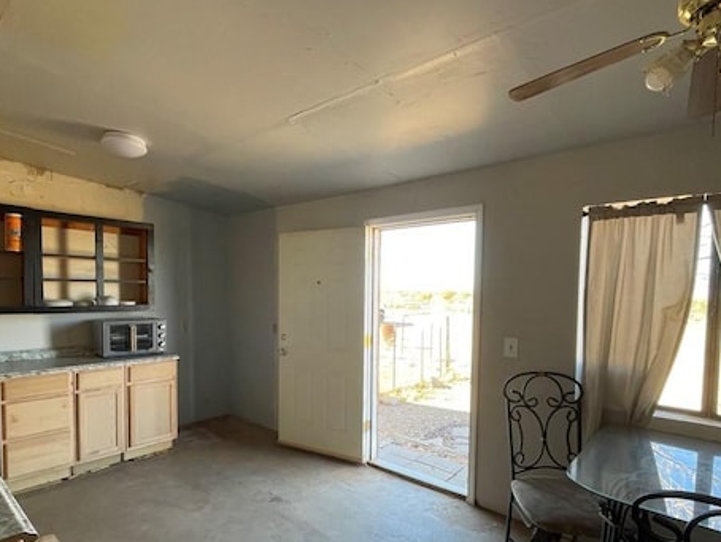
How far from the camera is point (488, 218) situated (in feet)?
9.29

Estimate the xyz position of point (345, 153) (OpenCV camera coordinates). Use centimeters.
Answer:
(-12, -76, 280)

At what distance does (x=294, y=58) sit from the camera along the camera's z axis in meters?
1.84

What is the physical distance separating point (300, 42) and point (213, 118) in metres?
0.91

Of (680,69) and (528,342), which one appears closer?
(680,69)

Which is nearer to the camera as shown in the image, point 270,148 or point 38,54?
point 38,54

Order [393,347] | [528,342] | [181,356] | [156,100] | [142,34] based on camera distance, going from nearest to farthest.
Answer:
[142,34] < [156,100] < [528,342] < [181,356] < [393,347]

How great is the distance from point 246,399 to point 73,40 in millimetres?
3635

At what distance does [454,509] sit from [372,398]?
109 centimetres

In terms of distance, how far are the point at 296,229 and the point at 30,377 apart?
2.44m

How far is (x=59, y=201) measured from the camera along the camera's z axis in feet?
11.1

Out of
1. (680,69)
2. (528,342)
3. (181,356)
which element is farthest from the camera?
(181,356)

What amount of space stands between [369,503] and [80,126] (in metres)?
3.13

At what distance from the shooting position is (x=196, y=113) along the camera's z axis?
7.72 feet

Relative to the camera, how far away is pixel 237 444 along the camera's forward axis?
3.71 metres

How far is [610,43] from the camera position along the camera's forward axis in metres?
1.67

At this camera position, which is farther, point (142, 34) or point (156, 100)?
point (156, 100)

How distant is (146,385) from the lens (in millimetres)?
3382

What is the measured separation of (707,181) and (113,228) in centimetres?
425

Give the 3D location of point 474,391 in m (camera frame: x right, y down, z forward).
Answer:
(0.78, 0.86, 2.82)

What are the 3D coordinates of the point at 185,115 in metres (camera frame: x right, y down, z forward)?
(-1.02, -0.88, 2.37)

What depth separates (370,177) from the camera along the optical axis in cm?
319

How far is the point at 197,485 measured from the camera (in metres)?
2.85
